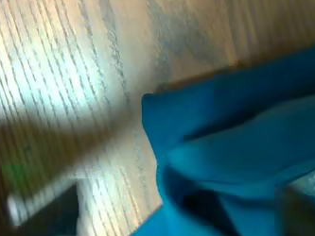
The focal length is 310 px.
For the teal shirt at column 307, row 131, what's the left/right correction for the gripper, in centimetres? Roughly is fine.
Roughly 7 centimetres to the right.
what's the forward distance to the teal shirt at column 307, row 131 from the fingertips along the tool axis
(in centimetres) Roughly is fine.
It's 7 centimetres.
